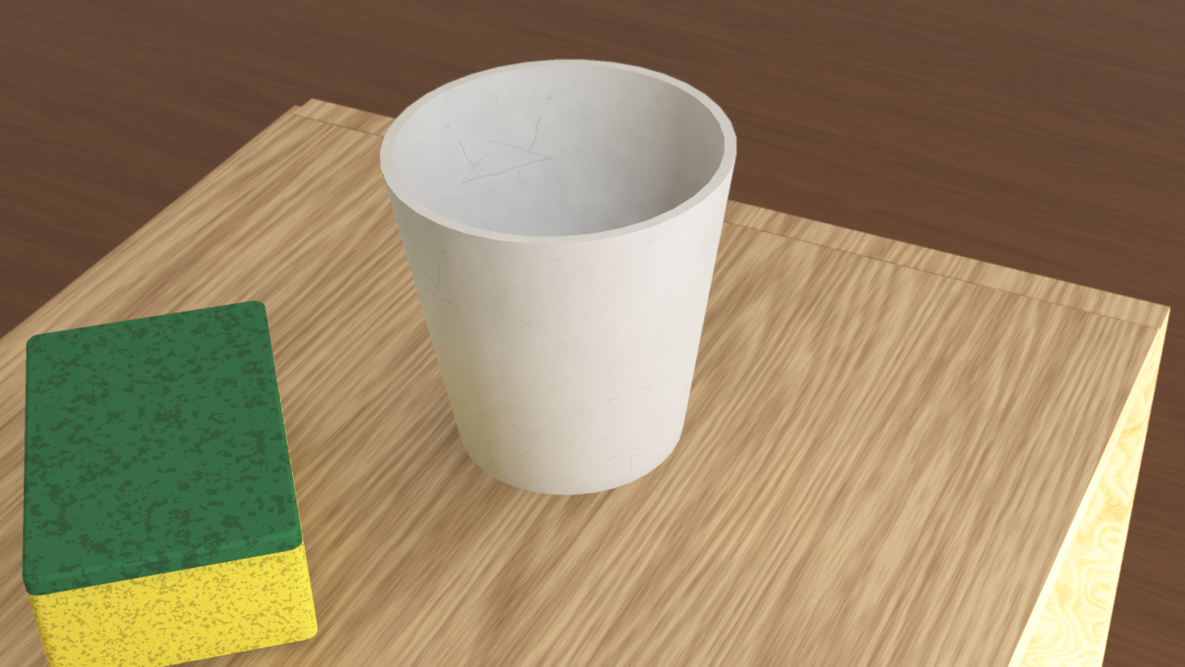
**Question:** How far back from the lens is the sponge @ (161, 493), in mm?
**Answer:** 447mm

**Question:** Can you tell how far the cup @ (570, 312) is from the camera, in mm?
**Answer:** 450mm

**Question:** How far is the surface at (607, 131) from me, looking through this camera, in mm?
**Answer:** 511mm

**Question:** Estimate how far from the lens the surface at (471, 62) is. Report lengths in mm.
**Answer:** 2046mm

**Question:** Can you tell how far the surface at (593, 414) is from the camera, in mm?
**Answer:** 476mm

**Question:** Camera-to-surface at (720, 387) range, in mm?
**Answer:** 534mm

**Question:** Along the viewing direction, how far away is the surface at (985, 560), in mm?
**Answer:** 473mm

